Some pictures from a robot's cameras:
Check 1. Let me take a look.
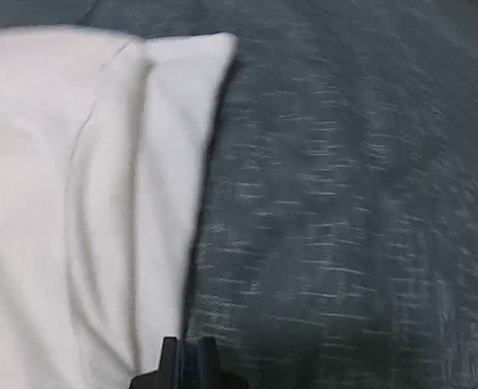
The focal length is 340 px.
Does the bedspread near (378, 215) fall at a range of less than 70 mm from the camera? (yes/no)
no

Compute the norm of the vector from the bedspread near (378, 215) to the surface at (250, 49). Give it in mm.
It comes to 146 mm.

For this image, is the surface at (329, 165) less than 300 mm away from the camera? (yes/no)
yes

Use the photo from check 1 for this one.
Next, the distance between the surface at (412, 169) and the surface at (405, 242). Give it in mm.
Roughly 49 mm.

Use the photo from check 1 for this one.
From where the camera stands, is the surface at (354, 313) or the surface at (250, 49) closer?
The surface at (354, 313) is closer to the camera.

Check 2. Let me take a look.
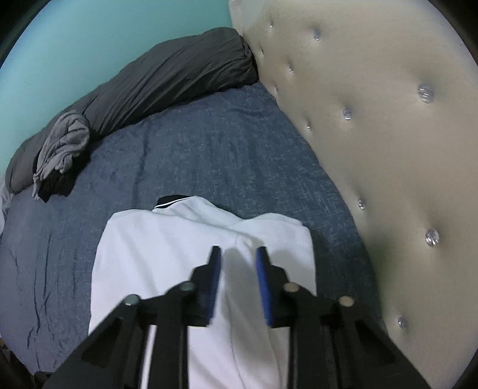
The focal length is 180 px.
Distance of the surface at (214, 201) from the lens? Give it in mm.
The depth is 343 mm.

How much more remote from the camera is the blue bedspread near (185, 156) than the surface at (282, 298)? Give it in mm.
I'd say 358 mm.

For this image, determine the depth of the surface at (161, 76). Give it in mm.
Around 460 mm.

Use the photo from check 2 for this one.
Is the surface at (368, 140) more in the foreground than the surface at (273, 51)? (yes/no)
yes

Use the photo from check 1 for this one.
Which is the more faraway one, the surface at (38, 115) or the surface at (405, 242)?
The surface at (38, 115) is deeper.

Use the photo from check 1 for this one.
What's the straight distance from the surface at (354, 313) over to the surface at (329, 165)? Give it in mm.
Roughly 74 mm in a straight line.

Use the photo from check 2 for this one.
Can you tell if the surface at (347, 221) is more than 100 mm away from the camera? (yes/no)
yes

